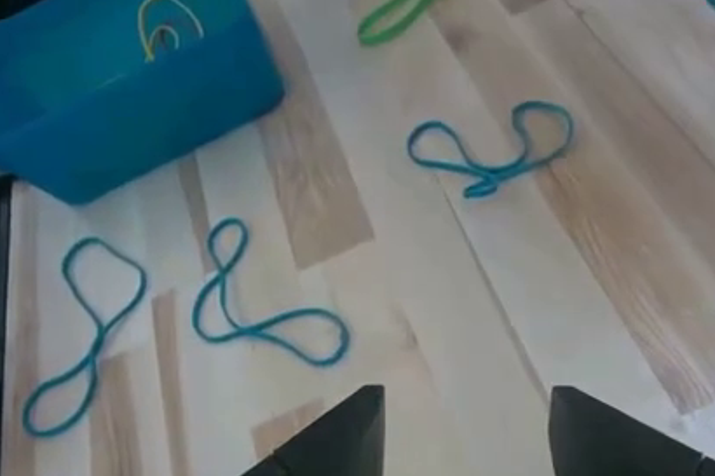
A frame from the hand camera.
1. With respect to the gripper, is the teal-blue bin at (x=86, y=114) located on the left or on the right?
left
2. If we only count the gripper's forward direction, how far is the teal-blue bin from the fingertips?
246 mm
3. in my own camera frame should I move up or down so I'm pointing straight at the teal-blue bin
up
